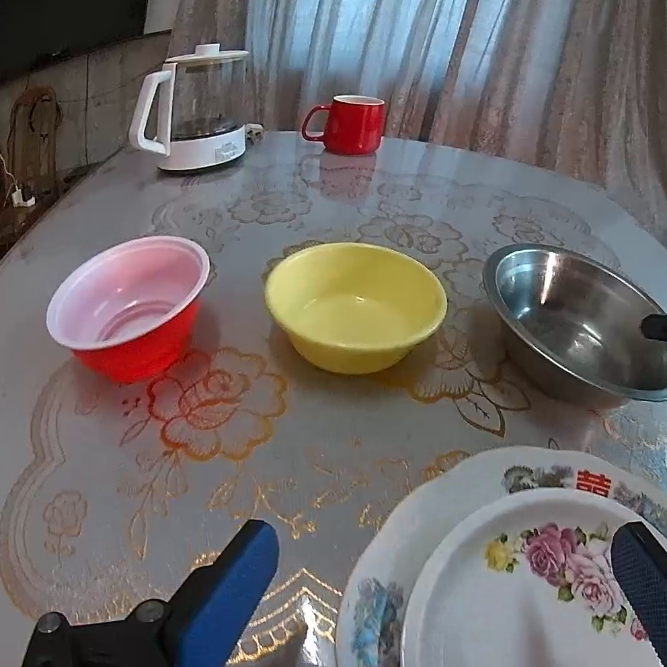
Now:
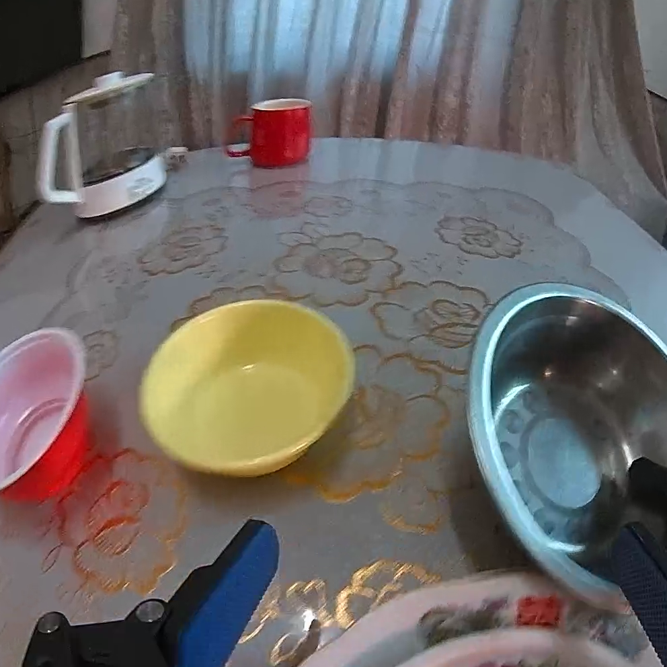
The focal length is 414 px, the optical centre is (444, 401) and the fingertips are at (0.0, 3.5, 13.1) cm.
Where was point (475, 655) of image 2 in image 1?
[544, 512]
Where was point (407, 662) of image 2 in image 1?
[491, 505]
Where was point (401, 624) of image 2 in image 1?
[488, 478]
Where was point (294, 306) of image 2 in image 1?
[394, 252]
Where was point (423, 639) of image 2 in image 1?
[506, 488]
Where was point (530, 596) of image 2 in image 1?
[587, 471]
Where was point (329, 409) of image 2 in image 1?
[427, 325]
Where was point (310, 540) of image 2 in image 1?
[399, 427]
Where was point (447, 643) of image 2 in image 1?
[524, 493]
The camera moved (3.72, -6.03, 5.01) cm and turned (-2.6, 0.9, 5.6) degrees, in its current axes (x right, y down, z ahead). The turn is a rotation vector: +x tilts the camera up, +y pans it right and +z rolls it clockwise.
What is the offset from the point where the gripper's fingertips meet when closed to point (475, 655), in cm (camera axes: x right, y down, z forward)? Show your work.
Same point in image 1: (544, 512)
Lens distortion: too large to triangulate
Depth ≈ 13.7 cm
Right of the camera ≈ 1.2 cm
Down from the camera ≈ 9.8 cm
From the fingertips = (right, down, depth) - fingertips = (1.2, 9.8, 13.7) - (0.0, 3.5, 13.1) = (1.2, 6.3, 0.6) cm
Between the fingers? no
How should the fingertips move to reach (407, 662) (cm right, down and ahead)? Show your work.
Same point in image 1: (491, 505)
Lens distortion: too large to triangulate
Depth ≈ 12.7 cm
Right of the camera ≈ -1.3 cm
Down from the camera ≈ 9.4 cm
From the fingertips = (right, down, depth) - fingertips = (-1.3, 9.4, 12.7) - (0.0, 3.5, 13.1) = (-1.3, 5.9, -0.4) cm
Between the fingers? no
